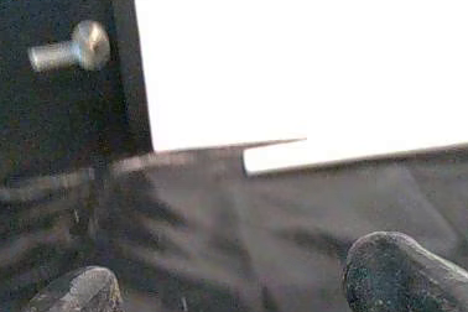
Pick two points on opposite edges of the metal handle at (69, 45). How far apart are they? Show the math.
Actual size ≈ 11.4 cm
Endpoints: (36, 46), (109, 44)
Size in the image = √((109 − 36)² + (46 − 44)²) = 73 px
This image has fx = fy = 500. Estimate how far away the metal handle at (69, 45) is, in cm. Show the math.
Distance = focal length × actual size / size in the image = 500 × 11.4 / 73 = 78.1 cm
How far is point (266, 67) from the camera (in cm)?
71.9
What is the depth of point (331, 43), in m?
0.70
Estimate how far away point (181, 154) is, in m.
0.73
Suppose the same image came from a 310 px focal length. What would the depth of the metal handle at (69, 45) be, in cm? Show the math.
Distance = focal length × actual size / size in the image = 310 × 11.4 / 73 = 48.4 cm
